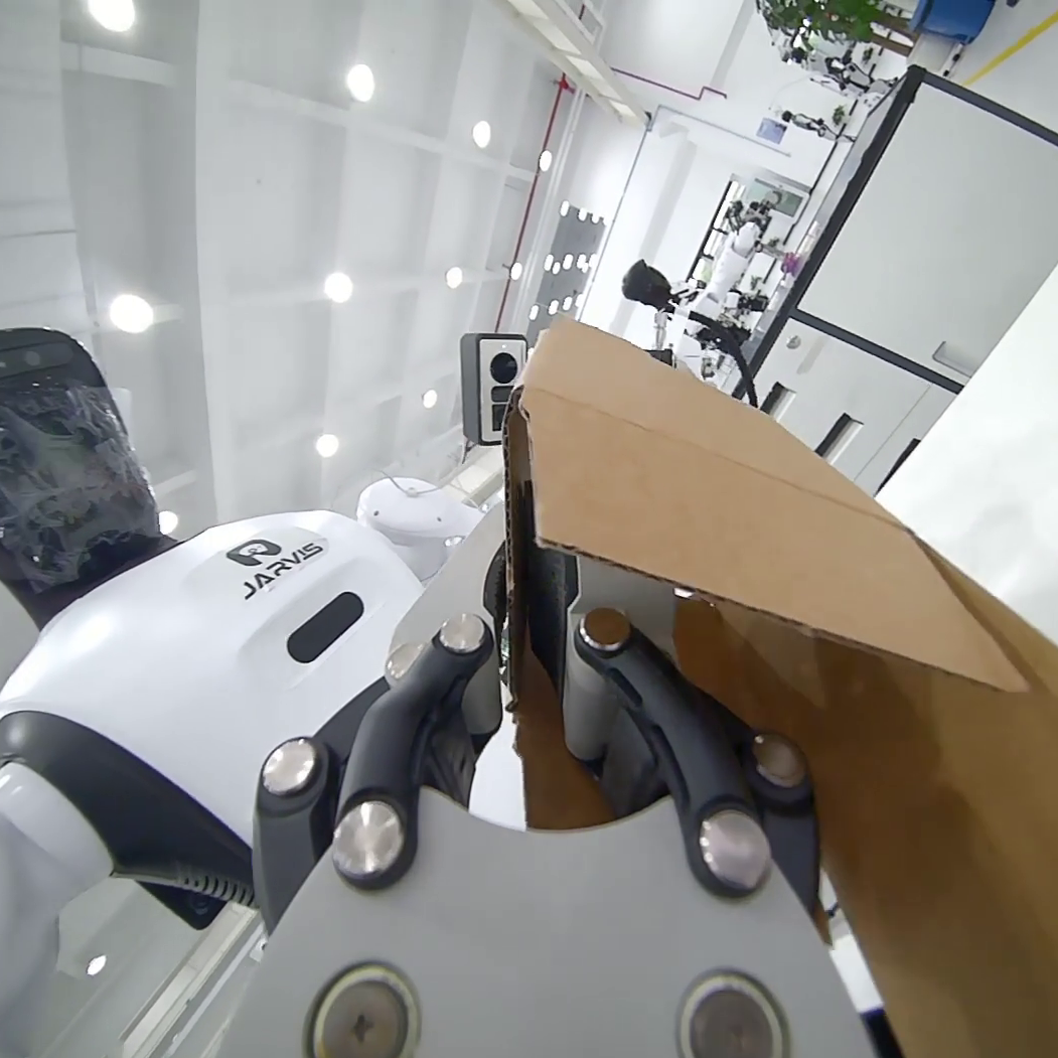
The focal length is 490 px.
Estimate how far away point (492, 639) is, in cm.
8.9
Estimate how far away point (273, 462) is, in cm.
433.3
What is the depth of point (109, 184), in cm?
245.3
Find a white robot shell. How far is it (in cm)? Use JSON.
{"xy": [177, 658], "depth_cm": 28.9}
